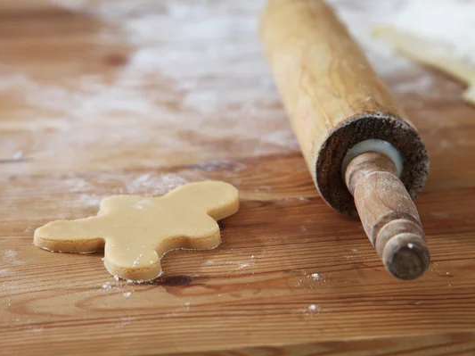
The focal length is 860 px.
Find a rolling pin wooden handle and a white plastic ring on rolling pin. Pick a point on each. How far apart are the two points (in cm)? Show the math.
Rolling pin wooden handle: pixel (388, 215), depth ≈ 39.3 cm
White plastic ring on rolling pin: pixel (373, 148), depth ≈ 44.8 cm
Offset in the image plane ≈ 3.3 cm
Depth offset = 44.8 − 39.3 = 5.5 cm
Distance = √(offset in the image plane² + depth offset²) = √(3.3² + 5.5²) = 6.4 cm
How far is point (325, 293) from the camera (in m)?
0.41
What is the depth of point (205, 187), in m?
0.48
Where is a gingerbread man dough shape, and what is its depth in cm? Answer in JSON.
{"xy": [145, 227], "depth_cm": 44.4}
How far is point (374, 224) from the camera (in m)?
0.40
